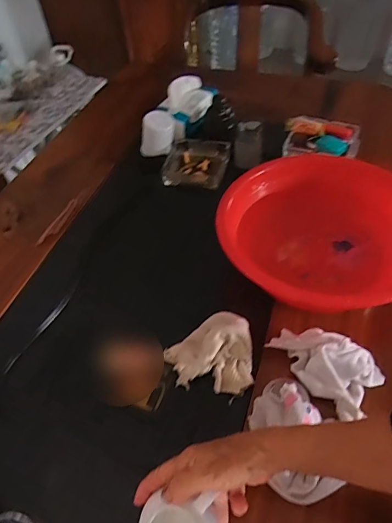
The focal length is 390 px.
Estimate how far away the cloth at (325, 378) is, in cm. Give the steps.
Edge pixels: (272, 338), (363, 417)
True size ~ 15.3 cm
Size in pixels = sqrt((363 - 272)**2 + (417 - 338)**2) = 121 px
Depth = focal length * true size / size in pixels = 390 * 15.3 / 121 = 49.3 cm
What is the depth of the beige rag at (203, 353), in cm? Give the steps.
Edge pixels: (163, 353), (252, 353)
True size ~ 12.0 cm
Size in pixels = 252 - 163 = 89 px
Depth = focal length * true size / size in pixels = 390 * 12.0 / 89 = 52.6 cm
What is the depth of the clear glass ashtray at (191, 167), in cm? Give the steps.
Edge pixels: (163, 164), (228, 164)
True size ~ 13.3 cm
Size in pixels = 228 - 163 = 65 px
Depth = focal length * true size / size in pixels = 390 * 13.3 / 65 = 79.8 cm
